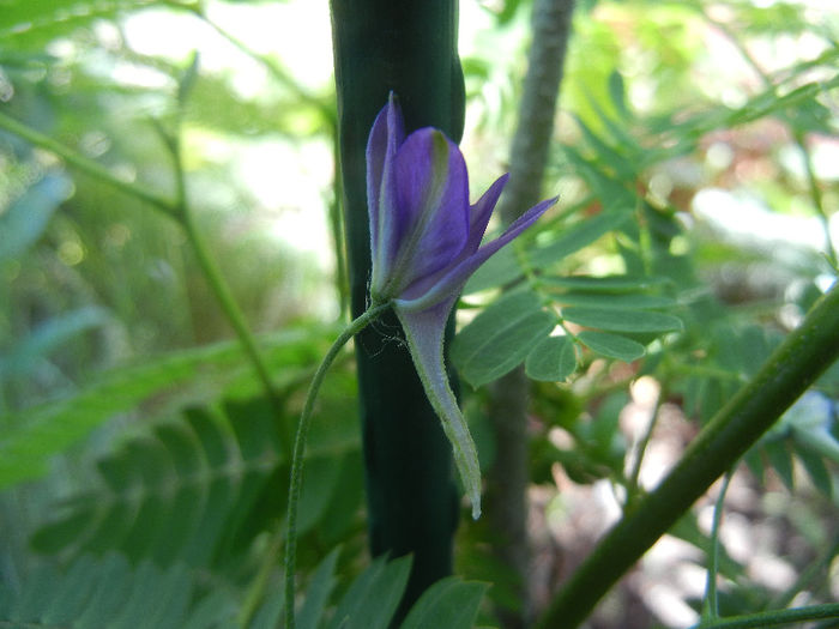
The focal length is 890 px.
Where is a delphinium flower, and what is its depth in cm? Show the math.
Pixel: (428, 253)
Endpoints: (392, 95), (475, 515)
Apparent size = sqrt((475 - 392)**2 + (515 - 95)**2) = 428 px
Physical size ~ 3.4 cm
Distance from the camera = focal length * physical size / apparent size = 890 * 3.4 / 428 = 7.1 cm
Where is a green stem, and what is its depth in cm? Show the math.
Pixel: (235, 321)
Endpoints: (185, 206), (290, 448)
Apparent size = sqrt((290 - 185)**2 + (448 - 206)**2) = 264 px
Physical size ~ 3.7 cm
Distance from the camera = focal length * physical size / apparent size = 890 * 3.7 / 264 = 12.5 cm
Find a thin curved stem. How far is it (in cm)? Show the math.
Pixel: (714, 554)
Endpoints: (707, 621), (725, 472)
Apparent size = sqrt((725 - 707)**2 + (621 - 472)**2) = 150 px
Physical size ~ 1.4 cm
Distance from the camera = focal length * physical size / apparent size = 890 * 1.4 / 150 = 8.3 cm
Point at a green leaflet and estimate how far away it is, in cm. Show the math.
Pixel: (622, 320)
Endpoints: (562, 314), (681, 325)
Apparent size = sqrt((681 - 562)**2 + (325 - 314)**2) = 120 px
Physical size ~ 1.2 cm
Distance from the camera = focal length * physical size / apparent size = 890 * 1.2 / 120 = 8.9 cm
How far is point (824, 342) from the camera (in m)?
0.078
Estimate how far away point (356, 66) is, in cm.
7.5
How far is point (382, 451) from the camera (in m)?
0.090
